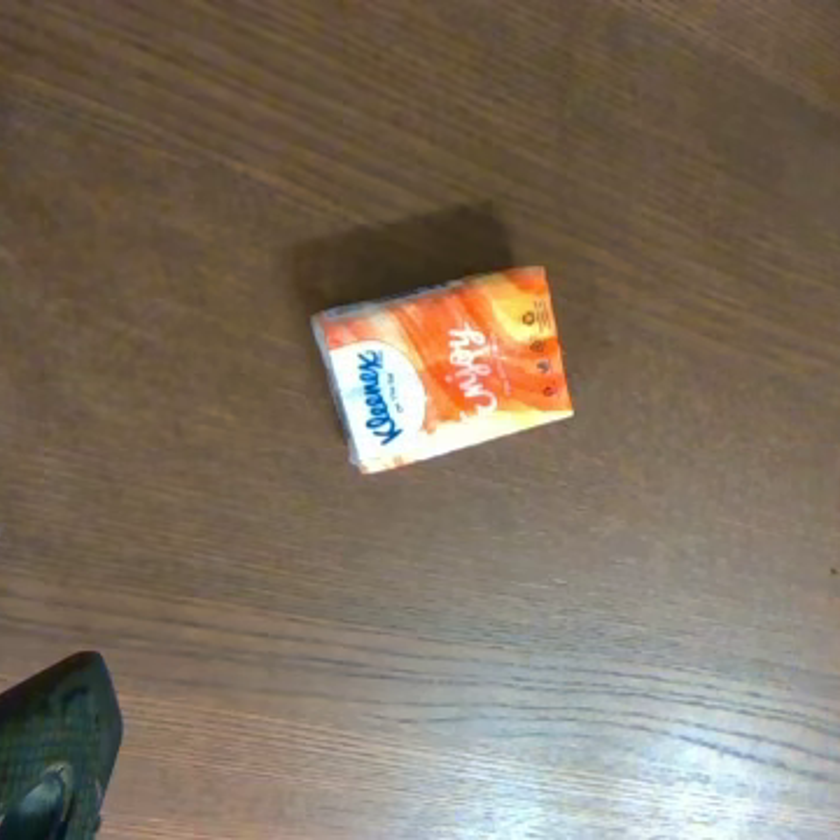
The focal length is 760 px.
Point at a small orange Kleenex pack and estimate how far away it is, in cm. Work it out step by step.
Position in the image: (442, 353)
Endpoints: (334, 395), (556, 340)
Span in the image = √((556 − 334)² + (395 − 340)²) = 229 px
Actual span ≈ 7.4 cm
Distance from the camera = focal length × actual span ÷ span in the image = 760 × 7.4 ÷ 229 = 24.6 cm
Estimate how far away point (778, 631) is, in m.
0.328
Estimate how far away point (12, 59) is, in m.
0.222
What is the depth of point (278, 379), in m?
0.257
